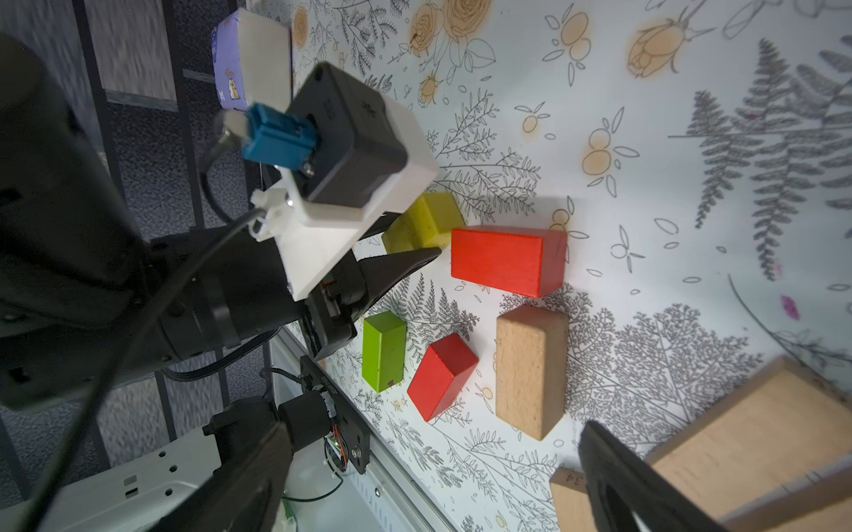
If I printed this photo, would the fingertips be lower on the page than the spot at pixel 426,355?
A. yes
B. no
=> A
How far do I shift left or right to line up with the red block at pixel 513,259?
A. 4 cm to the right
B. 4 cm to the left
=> A
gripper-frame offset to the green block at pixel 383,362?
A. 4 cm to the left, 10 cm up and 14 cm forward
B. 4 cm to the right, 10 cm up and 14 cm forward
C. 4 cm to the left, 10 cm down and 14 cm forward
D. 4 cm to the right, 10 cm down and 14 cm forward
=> C
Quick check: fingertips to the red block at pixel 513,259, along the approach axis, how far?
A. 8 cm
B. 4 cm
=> A
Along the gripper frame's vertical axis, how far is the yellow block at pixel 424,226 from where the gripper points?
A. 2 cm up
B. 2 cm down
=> A
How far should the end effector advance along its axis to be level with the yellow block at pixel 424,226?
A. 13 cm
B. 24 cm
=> A
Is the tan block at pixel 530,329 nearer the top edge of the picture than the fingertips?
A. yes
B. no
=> A
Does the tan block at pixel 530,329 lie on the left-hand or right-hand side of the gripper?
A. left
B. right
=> B
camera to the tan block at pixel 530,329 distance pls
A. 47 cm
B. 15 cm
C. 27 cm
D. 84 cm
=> B
